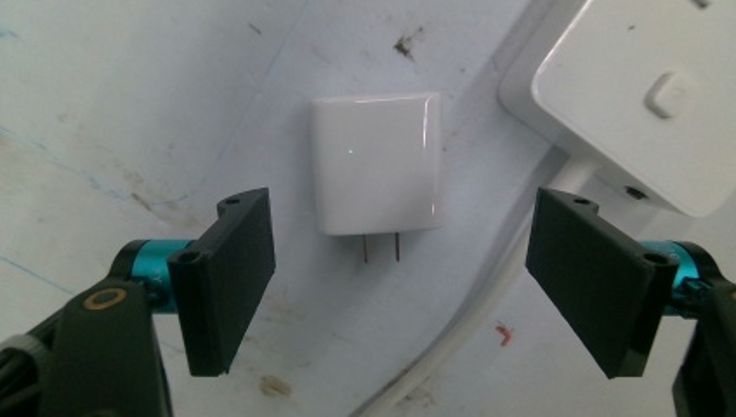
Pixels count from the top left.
Prompt: What distance is the small white plug adapter at (377, 162) from the camera at?
Response: 5.6 inches

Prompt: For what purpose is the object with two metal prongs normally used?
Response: Supplying power from a wall outlet

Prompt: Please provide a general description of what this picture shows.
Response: Two black gripper jaws with teal parts are positioned on either side of a white plug adapter on a marked white surface, with a white device and cable to the right.

Prompt: How far should the jaws open to grab the button at (669, 94)?
Response: 0.6 inches

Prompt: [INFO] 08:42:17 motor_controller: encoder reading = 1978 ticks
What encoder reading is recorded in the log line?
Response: 1978 ticks

